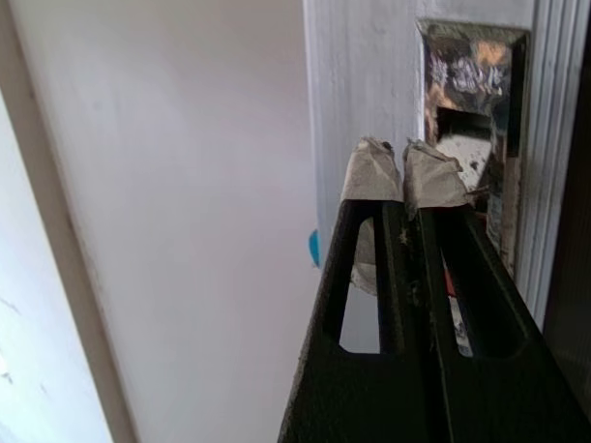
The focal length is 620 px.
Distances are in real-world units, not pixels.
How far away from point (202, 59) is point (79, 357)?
627 millimetres

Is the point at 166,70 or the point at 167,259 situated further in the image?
the point at 167,259

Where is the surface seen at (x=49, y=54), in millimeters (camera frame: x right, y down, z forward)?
(-248, -170, 646)

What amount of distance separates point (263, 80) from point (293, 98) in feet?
0.09

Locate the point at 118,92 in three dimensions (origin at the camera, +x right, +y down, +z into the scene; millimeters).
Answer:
(-166, -123, 601)

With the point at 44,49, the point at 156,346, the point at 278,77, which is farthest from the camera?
the point at 156,346

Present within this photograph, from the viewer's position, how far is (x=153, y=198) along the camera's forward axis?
651 mm

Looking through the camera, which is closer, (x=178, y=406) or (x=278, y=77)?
(x=278, y=77)

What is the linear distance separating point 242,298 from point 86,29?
29.4cm

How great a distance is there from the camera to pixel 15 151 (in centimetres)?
78.4

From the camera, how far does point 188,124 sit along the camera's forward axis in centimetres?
55.4

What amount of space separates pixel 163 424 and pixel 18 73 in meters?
0.52

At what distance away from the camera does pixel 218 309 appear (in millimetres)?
673

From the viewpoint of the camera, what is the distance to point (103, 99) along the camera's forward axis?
62.1 centimetres

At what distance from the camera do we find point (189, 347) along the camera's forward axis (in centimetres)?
75.6

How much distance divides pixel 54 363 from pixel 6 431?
0.64m

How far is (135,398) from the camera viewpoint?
3.135ft

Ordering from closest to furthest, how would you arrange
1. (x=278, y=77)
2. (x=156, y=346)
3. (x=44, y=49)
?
(x=278, y=77) → (x=44, y=49) → (x=156, y=346)

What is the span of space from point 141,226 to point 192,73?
9.17 inches

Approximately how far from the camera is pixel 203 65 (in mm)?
505

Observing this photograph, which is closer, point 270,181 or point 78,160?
point 270,181

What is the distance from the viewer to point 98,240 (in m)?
0.78

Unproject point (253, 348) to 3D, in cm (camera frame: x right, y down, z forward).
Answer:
(-4.2, 13.2, 66.7)
